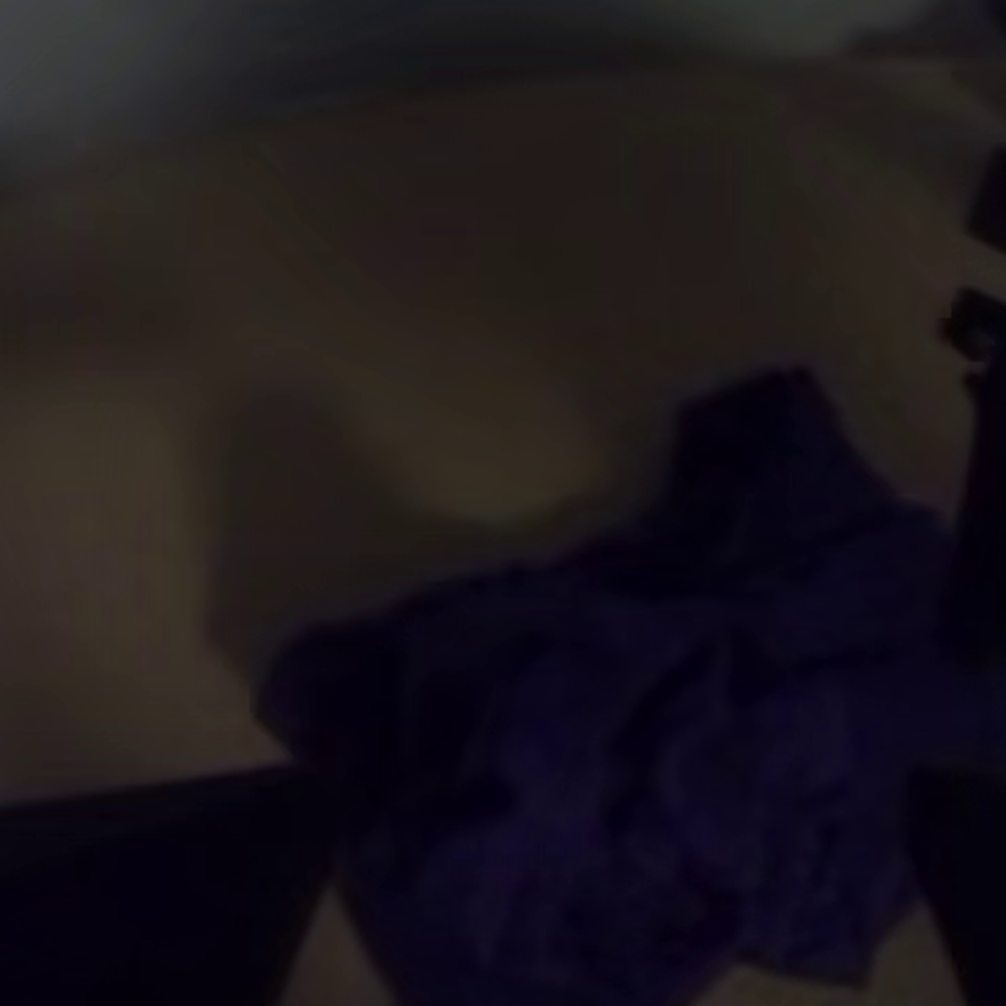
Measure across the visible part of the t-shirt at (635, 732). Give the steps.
True size ≈ 17.4 cm
Endpoints: (535, 565), (781, 974)
Size in pixels = sqrt((781 - 535)^2 + (974 - 565)^2) = 477 px
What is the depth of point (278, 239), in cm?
46.7
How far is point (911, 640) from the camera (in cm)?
37.3
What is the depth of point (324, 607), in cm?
36.6
